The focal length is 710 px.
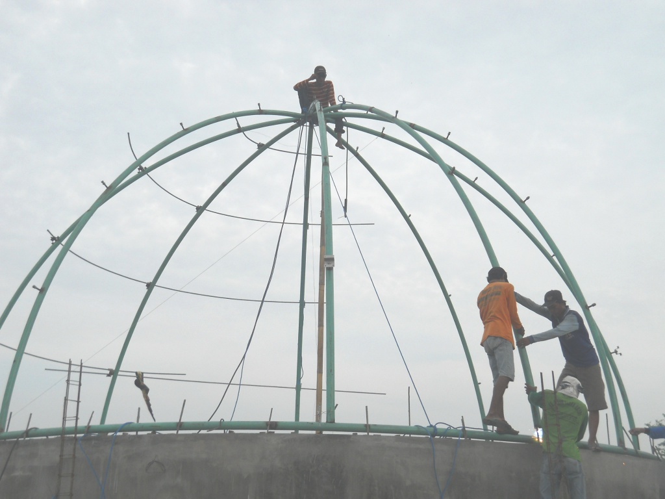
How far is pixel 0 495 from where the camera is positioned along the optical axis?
1106 centimetres

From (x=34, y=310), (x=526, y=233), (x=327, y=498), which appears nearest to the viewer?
(x=327, y=498)

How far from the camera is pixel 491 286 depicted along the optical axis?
38.6ft

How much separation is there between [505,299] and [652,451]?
16.0 feet

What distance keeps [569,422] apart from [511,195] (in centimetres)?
572

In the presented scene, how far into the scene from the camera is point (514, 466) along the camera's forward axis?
11.0 metres

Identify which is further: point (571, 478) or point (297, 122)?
point (297, 122)

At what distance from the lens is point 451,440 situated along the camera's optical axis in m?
10.9

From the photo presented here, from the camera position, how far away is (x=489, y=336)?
11.4 metres

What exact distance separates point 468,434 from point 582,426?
1719mm

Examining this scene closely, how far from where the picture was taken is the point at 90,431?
1100 cm

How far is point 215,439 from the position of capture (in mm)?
10555

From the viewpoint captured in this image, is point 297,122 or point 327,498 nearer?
point 327,498

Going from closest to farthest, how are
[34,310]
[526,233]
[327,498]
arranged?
[327,498] → [34,310] → [526,233]

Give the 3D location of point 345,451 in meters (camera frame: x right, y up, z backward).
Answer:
(0.20, -2.98, -10.44)

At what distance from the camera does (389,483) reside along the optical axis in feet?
34.3

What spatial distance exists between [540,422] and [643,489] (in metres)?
2.70

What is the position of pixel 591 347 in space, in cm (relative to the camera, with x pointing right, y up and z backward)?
(457, -174, -1246)

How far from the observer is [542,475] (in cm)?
1062

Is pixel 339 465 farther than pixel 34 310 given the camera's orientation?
No

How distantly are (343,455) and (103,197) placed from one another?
7.24m

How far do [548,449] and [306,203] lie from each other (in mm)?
9887

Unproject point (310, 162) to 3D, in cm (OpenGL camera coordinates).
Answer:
(-58, 225, -1827)
